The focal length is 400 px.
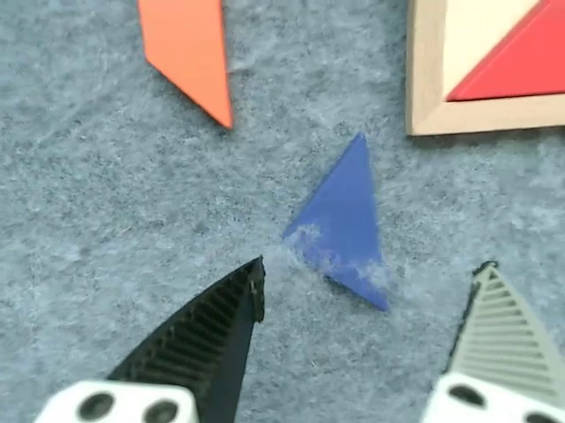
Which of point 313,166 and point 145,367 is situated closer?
point 145,367

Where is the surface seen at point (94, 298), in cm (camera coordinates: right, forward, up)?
(-7.5, 16.0, -3.4)

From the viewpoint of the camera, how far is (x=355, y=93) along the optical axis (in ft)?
0.451

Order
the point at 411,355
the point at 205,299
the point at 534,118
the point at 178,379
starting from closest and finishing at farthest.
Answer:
the point at 178,379 → the point at 205,299 → the point at 534,118 → the point at 411,355

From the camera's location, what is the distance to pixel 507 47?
0.404 ft

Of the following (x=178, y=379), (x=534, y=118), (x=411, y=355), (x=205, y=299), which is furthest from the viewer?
(x=411, y=355)

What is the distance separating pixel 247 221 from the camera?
0.150 meters

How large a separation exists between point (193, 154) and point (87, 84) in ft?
0.143

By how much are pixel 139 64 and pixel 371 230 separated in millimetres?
99

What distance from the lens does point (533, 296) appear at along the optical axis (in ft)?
0.498

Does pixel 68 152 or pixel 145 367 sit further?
pixel 68 152

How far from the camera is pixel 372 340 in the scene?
0.522ft

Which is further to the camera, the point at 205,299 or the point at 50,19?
the point at 50,19

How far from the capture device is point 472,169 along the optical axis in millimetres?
142

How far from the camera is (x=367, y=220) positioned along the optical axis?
139mm

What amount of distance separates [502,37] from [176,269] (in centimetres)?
14.0

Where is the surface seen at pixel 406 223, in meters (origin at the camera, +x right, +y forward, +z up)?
(0.046, 0.147, -0.004)

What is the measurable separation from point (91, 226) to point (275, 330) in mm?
82

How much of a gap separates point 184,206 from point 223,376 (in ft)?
0.243

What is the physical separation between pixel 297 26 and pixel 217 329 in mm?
99

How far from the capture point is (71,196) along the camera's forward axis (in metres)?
0.150

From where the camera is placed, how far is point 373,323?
15.7 centimetres

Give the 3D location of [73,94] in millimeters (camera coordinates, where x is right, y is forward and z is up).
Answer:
(-74, 142, 42)
